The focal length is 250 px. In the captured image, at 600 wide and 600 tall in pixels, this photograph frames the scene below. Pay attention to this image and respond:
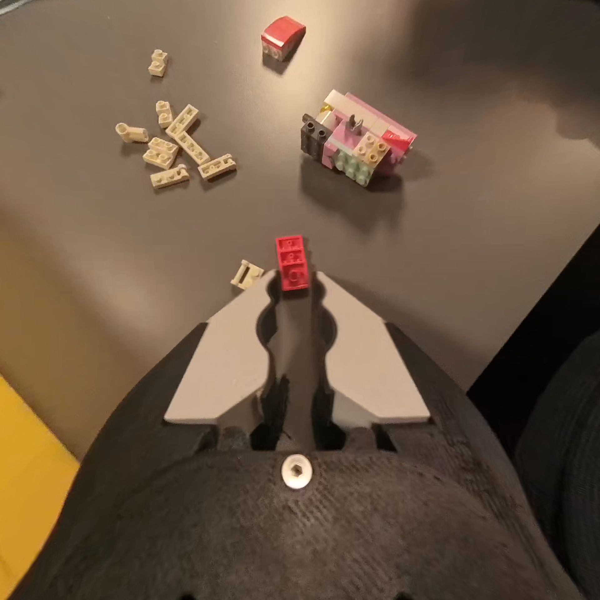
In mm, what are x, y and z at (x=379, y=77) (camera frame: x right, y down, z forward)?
(55, -155, 175)

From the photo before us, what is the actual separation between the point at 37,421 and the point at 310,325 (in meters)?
0.157

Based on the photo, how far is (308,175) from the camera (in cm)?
16.4

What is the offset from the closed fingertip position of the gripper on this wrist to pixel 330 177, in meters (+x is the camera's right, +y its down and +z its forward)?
(0.020, -0.065, 0.012)

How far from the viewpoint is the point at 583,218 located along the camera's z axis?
6.49 inches

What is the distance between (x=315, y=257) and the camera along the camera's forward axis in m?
0.157

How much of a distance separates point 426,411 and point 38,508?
16.4 centimetres

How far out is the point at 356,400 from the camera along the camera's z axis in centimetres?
6.8

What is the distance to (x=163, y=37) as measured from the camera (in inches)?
6.83

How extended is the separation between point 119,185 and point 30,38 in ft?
0.409

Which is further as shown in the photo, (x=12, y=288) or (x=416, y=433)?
(x=12, y=288)

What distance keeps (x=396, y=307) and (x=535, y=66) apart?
204 mm

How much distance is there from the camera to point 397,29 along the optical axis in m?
0.180

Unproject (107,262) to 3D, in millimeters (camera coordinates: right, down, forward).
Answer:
(-116, -22, 152)

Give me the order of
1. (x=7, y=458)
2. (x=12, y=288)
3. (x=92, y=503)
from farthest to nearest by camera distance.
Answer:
(x=12, y=288), (x=7, y=458), (x=92, y=503)

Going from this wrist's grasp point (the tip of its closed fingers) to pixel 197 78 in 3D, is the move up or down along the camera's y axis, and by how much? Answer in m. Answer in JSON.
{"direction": "up", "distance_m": 0.134}

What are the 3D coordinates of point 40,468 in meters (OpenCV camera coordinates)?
(-0.124, 0.080, 0.120)

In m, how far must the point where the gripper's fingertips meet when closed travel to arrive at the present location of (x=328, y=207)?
0.049

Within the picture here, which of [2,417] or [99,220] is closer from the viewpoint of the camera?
[2,417]

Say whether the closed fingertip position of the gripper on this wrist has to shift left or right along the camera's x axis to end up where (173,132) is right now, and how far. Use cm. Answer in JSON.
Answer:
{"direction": "left", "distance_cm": 8.1}

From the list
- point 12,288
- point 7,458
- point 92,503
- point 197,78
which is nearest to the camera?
point 92,503

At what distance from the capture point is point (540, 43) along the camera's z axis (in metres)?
0.182

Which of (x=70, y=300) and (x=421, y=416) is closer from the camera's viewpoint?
(x=421, y=416)

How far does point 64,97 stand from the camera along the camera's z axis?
165 mm

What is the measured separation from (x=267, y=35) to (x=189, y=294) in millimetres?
177

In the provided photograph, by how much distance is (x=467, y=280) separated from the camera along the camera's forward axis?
15.8 centimetres

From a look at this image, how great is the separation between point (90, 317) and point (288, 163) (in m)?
0.153
